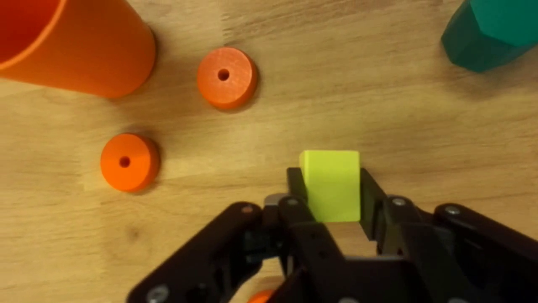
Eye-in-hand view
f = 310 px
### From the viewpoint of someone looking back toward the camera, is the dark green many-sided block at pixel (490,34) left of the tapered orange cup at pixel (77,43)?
yes

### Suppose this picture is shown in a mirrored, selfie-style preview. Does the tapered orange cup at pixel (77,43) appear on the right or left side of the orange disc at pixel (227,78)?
right

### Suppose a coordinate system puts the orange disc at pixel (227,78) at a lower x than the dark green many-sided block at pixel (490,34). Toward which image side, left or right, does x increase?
right

